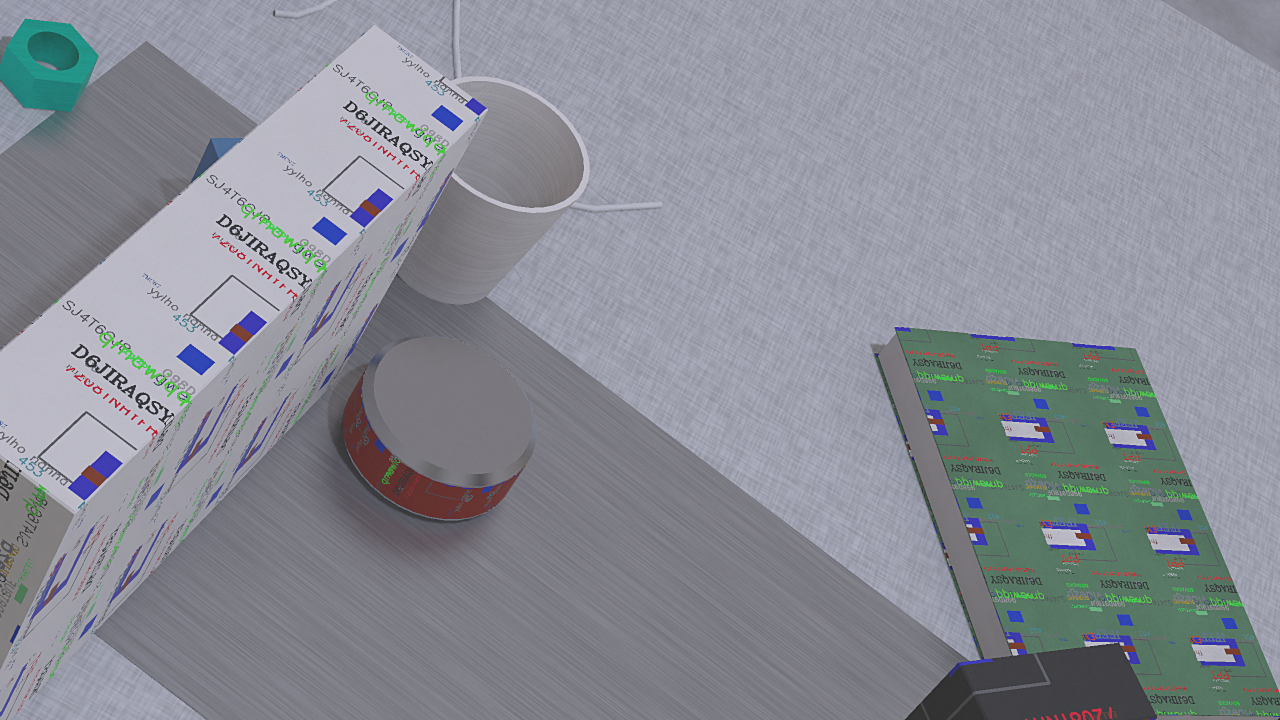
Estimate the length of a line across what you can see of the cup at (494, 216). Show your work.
Real span: about 10.6 cm
Edges: (471, 302), (530, 91)
Span in the image = sqrt((530 - 471)^2 + (302 - 91)^2) = 219 px
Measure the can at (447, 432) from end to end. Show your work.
Real span: about 8.3 cm
Edges: (359, 380), (518, 475)
Span in the image = sqrt((518 - 359)^2 + (475 - 380)^2) = 185 px
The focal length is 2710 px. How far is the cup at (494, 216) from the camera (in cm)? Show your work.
Distance from the camera = focal length * real span / span in the image = 2710 * 10.6 / 219 = 131.2 cm
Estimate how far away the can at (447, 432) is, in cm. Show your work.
Distance from the camera = focal length * real span / span in the image = 2710 * 8.3 / 185 = 121.6 cm
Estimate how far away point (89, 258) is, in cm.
123.6
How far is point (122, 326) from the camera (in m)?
0.968
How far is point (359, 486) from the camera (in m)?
1.221
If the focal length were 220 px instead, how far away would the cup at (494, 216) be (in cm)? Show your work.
Distance from the camera = focal length * real span / span in the image = 220 * 10.6 / 219 = 10.6 cm
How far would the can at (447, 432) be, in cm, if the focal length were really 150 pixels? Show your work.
Distance from the camera = focal length * real span / span in the image = 150 * 8.3 / 185 = 6.7 cm
